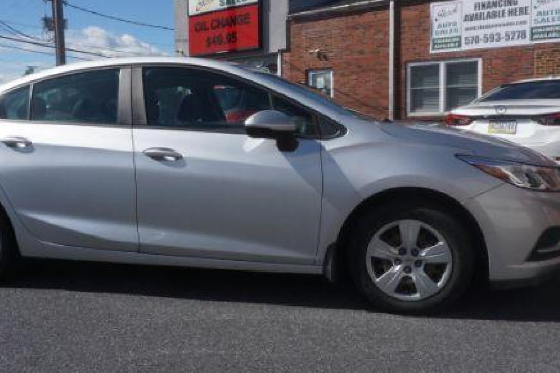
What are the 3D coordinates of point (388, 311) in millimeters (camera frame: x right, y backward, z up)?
(639, -3769, -742)

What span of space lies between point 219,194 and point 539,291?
2202mm

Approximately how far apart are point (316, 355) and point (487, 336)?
97 cm

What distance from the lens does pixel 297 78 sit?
56.3ft

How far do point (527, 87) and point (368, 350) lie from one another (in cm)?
546

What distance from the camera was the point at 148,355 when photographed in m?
3.18

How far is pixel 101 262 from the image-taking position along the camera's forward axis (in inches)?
188

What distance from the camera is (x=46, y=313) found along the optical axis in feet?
12.5

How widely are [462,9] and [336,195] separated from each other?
11351 mm

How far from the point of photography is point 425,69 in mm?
14641

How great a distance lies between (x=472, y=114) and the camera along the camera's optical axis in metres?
7.13

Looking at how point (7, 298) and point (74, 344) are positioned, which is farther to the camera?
point (7, 298)

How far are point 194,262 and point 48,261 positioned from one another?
1.80 meters

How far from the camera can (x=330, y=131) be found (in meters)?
3.77

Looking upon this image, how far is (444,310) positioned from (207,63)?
2143 millimetres

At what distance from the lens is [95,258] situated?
4.11m

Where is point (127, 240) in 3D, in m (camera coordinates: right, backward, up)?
(-0.98, -4.00, -0.35)

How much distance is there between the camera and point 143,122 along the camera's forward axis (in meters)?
4.02

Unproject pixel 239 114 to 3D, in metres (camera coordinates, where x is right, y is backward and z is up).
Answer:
(-0.26, -3.97, 0.46)
